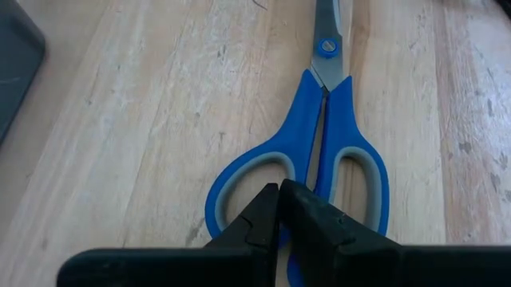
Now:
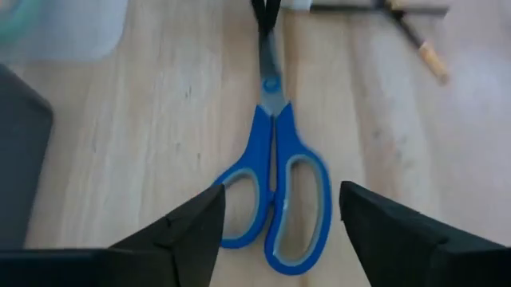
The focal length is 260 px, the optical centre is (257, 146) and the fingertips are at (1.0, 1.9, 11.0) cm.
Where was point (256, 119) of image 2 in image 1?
[302, 88]
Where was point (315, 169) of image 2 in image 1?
[374, 170]
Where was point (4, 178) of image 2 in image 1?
out of view
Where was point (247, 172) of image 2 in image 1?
[280, 157]
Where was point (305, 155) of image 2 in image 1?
[363, 149]
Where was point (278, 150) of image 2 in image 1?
[325, 133]
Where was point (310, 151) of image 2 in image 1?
[371, 145]
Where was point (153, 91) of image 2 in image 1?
[176, 44]
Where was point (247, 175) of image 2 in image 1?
[280, 160]
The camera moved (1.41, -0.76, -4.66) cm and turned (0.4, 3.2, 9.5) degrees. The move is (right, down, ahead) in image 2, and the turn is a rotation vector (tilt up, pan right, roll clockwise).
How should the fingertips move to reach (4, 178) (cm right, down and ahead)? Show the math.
Same point in image 1: out of view, so can't triangulate
Depth ≈ 14.0 cm
Right of the camera ≈ -13.8 cm
Down from the camera ≈ 1.7 cm
From the fingertips = (right, down, depth) − fingertips = (-13.8, 1.7, 14.0) − (1.0, 1.9, 11.0) = (-14.8, -0.2, 3.0) cm
Would the fingertips close on that exact spot? no
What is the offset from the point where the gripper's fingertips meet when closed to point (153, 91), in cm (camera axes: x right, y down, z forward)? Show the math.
Same point in image 1: (176, 44)
Lens distortion: small
Without the rotation = (176, 44) rotated by (-0.4, -3.2, -9.5) degrees = (144, 60)
Shift in y = 60 − 91 = -31 px
Pixels from centre = 60 − 146 = -86 px
Depth = (focal length × move down − pixels from centre × move ahead) ÷ shift = (260 × (-0.76) − (-86) × (-4.66)) ÷ (-31) = (-197.6 − 400.76) ÷ (-31) = -598.36 ÷ (-31) = 19.3 cm
Right of the camera = (x − centre x) × depth ÷ focal length = (153 − 257) × 19.3 ÷ 260 = -7.7 cm
Down from the camera = (y − centre y) × depth ÷ focal length = (91 − 146) × 19.3 ÷ 260 = -4.1 cm
From the fingertips = (right, down, depth) − fingertips = (-7.7, -4.1, 19.3) − (1.0, 1.9, 11.0) = (-8.7, -6.0, 8.3) cm
Would the fingertips close on that exact spot? no
